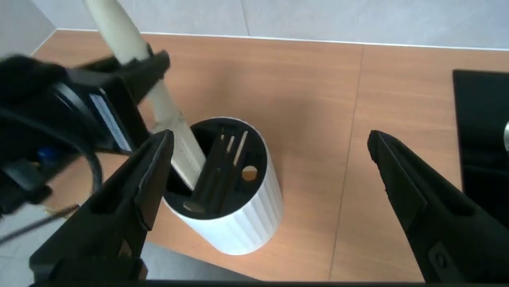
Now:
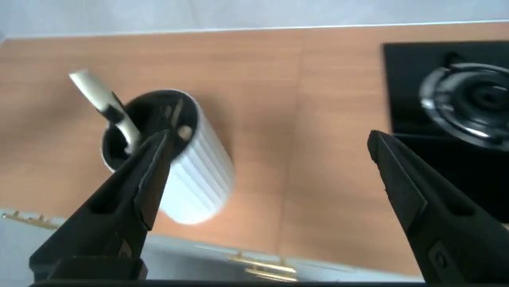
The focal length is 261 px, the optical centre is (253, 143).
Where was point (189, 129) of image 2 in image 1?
[255, 171]
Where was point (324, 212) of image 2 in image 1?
[381, 261]
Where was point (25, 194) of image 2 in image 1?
[67, 197]
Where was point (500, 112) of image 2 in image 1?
out of view
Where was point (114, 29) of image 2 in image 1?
[160, 30]
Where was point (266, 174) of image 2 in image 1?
[316, 207]
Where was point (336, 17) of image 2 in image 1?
[402, 35]
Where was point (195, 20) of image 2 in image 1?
[246, 27]
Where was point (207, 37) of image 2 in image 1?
[257, 45]
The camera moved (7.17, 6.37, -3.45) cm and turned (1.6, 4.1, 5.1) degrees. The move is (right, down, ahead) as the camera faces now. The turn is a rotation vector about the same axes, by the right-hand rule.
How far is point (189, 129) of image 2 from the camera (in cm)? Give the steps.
In image 1: (255, 171)
Lens distortion: small
Corrected for the turn = (255, 171) rotated by (-1.6, -4.1, -5.1) degrees = (239, 179)
Disparity in x = 239 - 189 = 50 px
Pixels from centre = 239 - 253 = -14 px
Depth = (focal length * move right - pixels from centre * move ahead) / disparity = (261 * 7.17 - (-14) * (-3.45)) / 50 = (1871.37 - 48.3) / 50 = 1823.07 / 50 = 36.5 cm
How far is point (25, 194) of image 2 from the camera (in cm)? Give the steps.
In image 1: (67, 197)
Lens distortion: small
Corrected for the turn = (67, 197) rotated by (-1.6, -4.1, -5.1) degrees = (42, 226)
Disparity in y = 226 - 194 = 32 px
Pixels from centre = 226 - 143 = 83 px
Depth = (focal length * move down - pixels from centre * move ahead) / disparity = (261 * 6.37 - 83 * (-3.45)) / 32 = (1662.57 - (-286.35)) / 32 = 1948.92 / 32 = 60.9 cm
